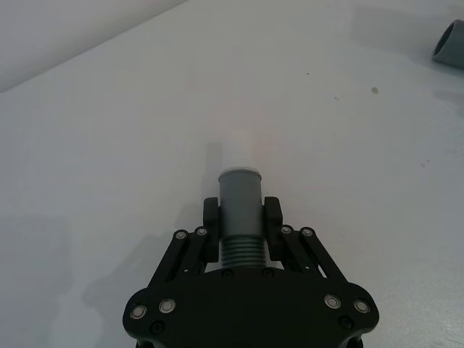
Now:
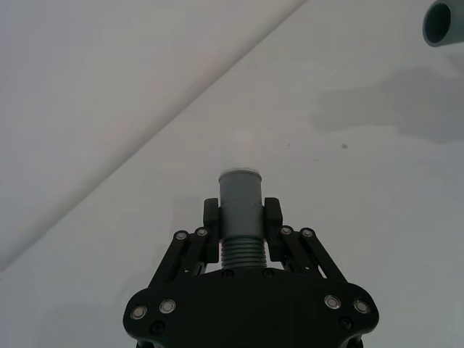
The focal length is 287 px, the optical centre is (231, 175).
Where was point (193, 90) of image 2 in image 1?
out of view
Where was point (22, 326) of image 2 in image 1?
out of view
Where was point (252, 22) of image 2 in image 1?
out of view
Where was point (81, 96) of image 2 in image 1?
out of view
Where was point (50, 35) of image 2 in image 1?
out of view
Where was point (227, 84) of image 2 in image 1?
out of view
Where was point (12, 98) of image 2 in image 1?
out of view
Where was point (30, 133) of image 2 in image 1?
out of view
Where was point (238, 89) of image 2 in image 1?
out of view
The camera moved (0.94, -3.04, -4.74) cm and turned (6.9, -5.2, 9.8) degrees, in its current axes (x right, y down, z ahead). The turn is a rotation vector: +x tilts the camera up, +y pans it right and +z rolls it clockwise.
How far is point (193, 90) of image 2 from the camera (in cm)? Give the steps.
In image 1: out of view, so can't triangulate
Depth by eye ≈ 28.2 cm
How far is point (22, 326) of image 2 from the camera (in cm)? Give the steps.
In image 1: out of view, so can't triangulate
Depth by eye ≈ 17.2 cm
